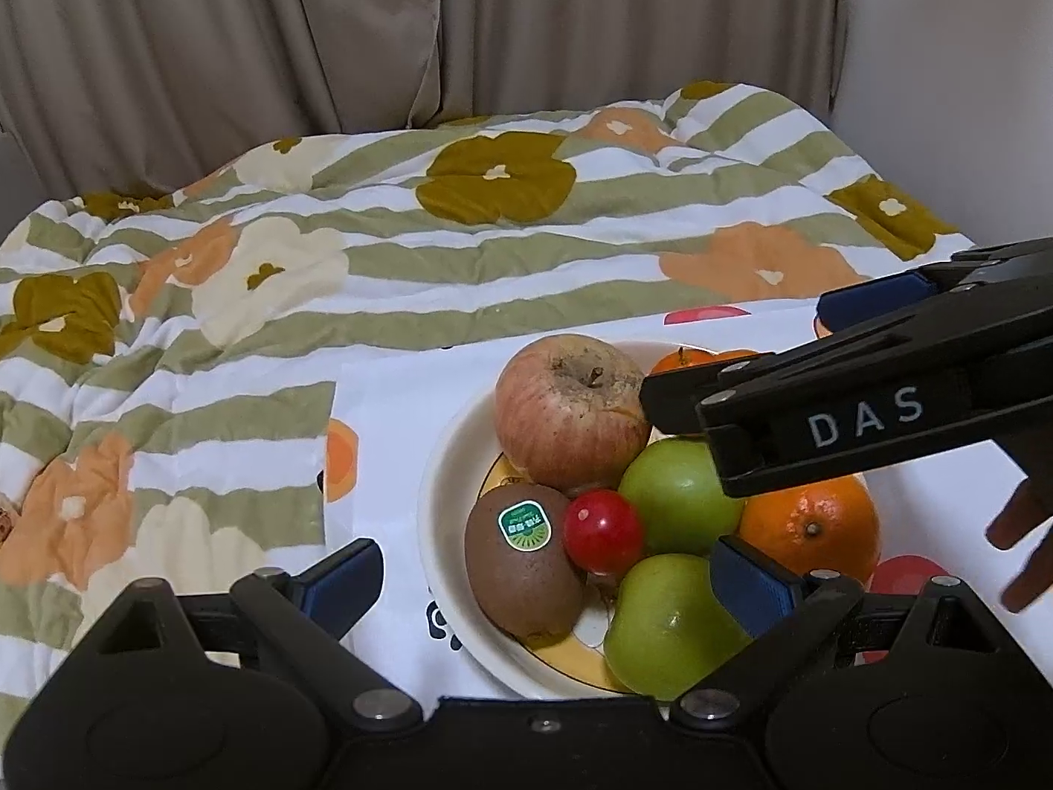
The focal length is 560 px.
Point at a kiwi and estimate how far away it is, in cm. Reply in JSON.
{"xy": [528, 589], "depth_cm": 19.6}
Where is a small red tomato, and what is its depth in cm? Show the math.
Location: (602, 528)
Edge pixels: (603, 489), (603, 575)
Apparent span = 575 - 489 = 86 px
True span: about 3.1 cm
Depth = focal length * true span / apparent span = 560 * 3.1 / 86 = 20.2 cm
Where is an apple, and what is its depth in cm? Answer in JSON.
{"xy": [570, 421], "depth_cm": 21.5}
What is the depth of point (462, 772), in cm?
5.0
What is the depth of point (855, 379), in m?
0.080
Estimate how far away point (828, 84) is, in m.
1.137
